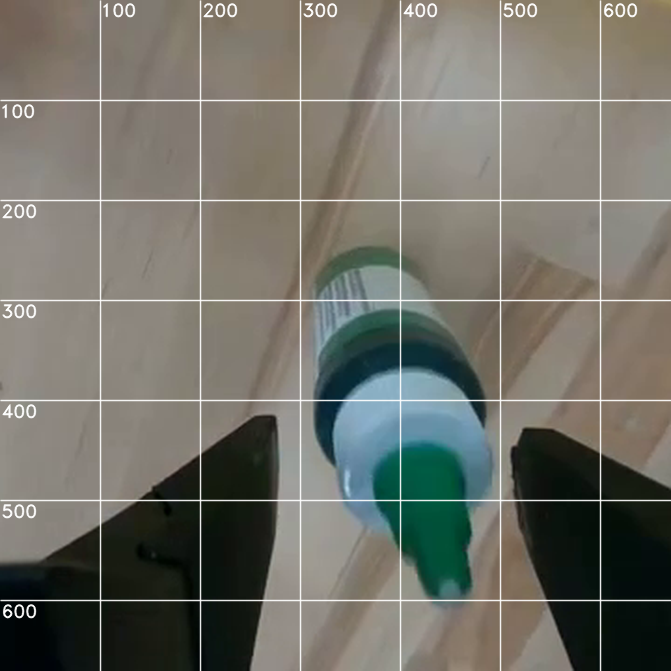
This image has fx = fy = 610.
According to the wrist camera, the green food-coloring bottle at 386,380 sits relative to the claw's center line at 1.2 centimeters up.
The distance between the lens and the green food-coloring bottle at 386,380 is 10.8 centimeters.
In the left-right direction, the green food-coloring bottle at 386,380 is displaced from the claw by 0.3 centimeters left.
